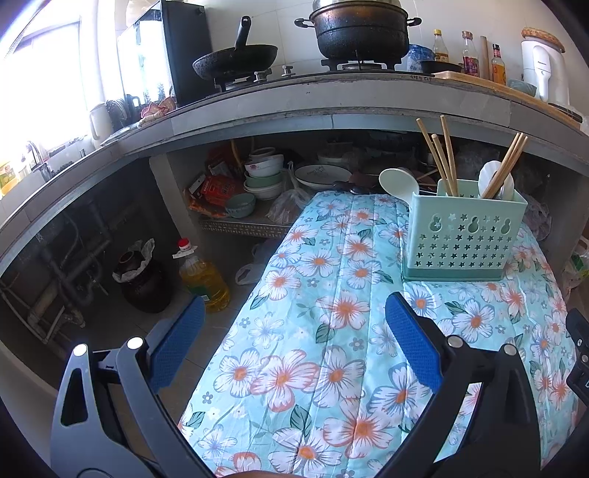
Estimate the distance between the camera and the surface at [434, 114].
306 mm.
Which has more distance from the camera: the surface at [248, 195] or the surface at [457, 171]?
The surface at [248, 195].
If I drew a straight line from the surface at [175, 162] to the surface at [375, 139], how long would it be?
725 mm.
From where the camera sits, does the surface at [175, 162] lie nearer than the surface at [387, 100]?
No.
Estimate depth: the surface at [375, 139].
741 mm.
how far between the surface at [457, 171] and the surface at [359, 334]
564 mm.
